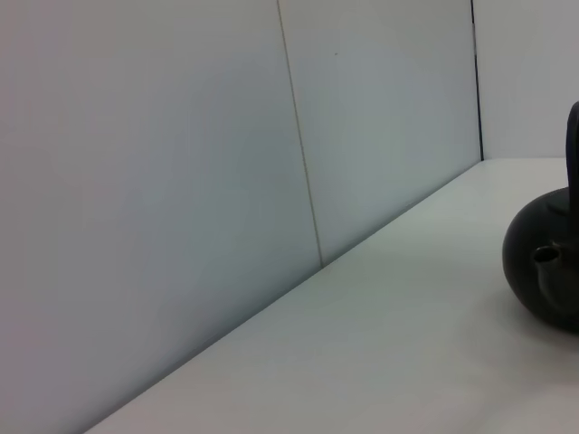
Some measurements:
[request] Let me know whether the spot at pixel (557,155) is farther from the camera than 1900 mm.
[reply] No
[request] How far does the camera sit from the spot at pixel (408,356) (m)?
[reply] Its depth is about 0.406 m.
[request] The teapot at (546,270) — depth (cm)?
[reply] Roughly 33.0 cm.
